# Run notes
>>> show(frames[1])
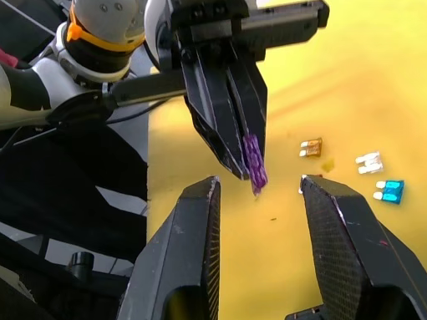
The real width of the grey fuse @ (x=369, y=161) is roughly 1.8 cm.
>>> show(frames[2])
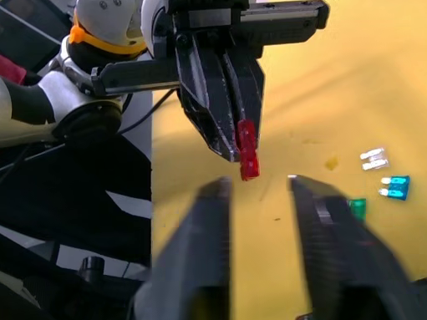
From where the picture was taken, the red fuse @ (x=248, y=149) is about 11.2 cm away.
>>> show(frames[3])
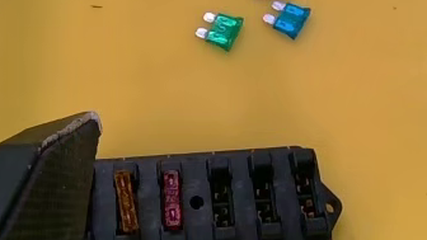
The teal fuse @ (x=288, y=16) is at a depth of 23.8 cm.
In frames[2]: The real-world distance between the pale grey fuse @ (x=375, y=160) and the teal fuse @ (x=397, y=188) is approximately 3.3 cm.
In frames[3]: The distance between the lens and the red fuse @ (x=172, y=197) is 16.4 cm.
